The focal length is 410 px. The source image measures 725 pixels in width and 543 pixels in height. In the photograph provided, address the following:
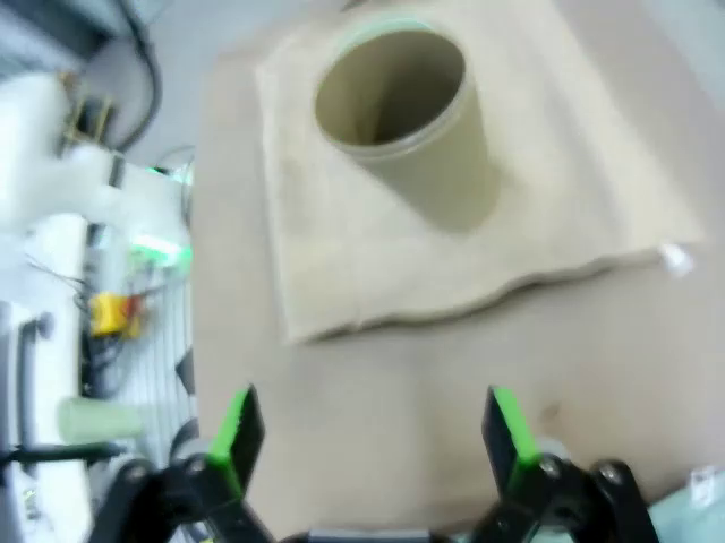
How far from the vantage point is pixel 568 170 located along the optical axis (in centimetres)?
29.6

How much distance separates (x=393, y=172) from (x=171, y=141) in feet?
7.724

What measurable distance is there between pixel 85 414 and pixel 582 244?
0.735 metres

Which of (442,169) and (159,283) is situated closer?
(442,169)

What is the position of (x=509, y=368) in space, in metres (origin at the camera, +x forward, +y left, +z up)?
(0.292, -0.108, -0.064)

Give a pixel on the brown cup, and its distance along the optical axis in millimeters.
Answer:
[408, 112], 277 millimeters

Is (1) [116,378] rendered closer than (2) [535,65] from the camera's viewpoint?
No

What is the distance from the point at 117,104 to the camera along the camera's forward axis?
2.637 meters

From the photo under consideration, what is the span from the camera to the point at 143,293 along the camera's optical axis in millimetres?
677

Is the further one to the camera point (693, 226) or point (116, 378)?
point (116, 378)

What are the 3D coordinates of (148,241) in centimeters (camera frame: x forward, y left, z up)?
(62.5, 36.4, 7.1)

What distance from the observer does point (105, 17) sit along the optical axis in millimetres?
2877

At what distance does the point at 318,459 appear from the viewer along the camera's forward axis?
345mm

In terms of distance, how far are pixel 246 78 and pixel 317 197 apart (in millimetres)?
272

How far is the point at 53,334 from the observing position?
78.9 cm

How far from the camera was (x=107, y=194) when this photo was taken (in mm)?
523

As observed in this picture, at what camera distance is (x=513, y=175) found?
31.7cm

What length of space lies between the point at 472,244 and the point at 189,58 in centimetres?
279.5
